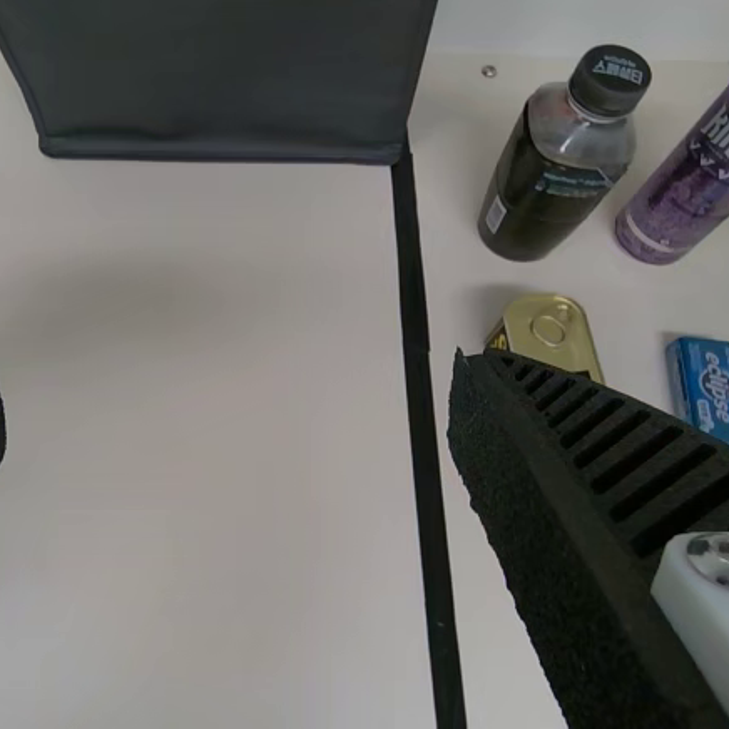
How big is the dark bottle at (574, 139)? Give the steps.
Physical size ~ 15.9 cm
Opposite edges: (518, 259), (618, 47)
Apparent size = sqrt((618 - 518)**2 + (259 - 47)**2) = 234 px
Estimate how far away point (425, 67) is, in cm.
58.9
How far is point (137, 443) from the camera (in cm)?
44.2
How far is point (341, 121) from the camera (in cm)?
50.3
